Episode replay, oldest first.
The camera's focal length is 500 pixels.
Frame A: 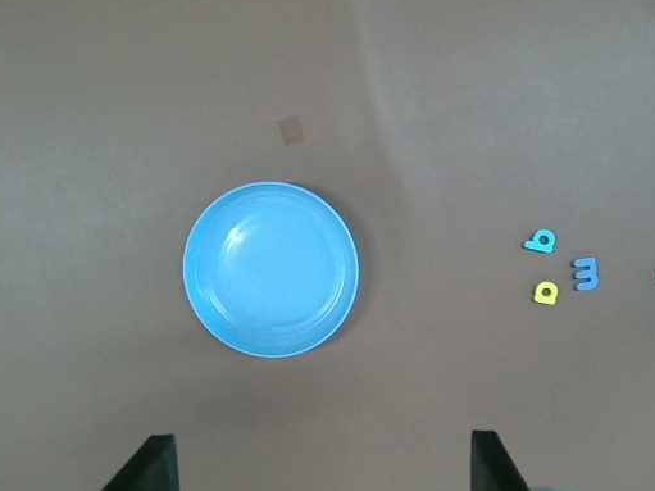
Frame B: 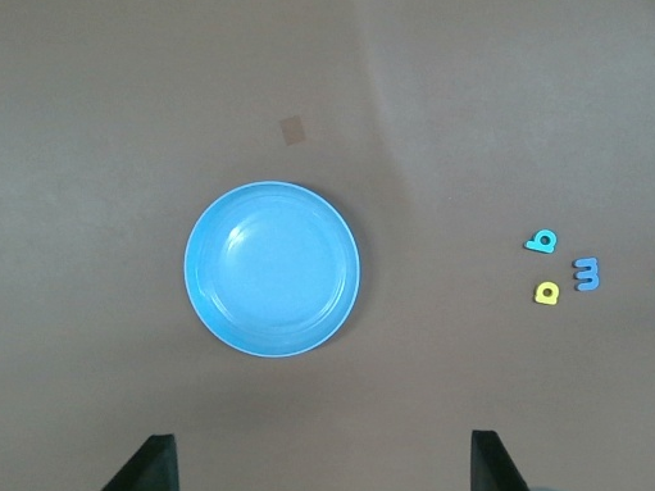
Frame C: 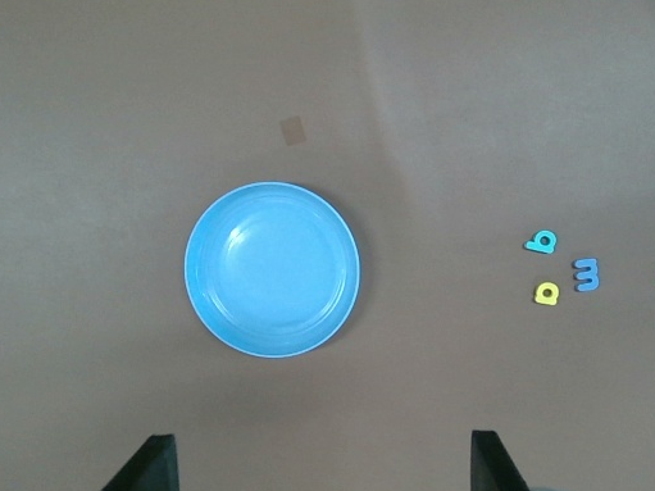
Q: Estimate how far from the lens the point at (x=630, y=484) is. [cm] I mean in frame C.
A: 56 cm
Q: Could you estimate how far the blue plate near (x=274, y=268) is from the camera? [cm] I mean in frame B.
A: 58 cm
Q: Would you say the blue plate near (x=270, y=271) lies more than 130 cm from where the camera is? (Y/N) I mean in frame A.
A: N
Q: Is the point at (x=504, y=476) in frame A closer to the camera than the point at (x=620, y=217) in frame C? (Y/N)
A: Y
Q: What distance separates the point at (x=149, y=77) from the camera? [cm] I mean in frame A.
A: 58 cm
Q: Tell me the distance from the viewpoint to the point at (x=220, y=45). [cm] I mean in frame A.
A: 57 cm
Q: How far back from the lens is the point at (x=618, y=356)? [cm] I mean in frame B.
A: 55 cm
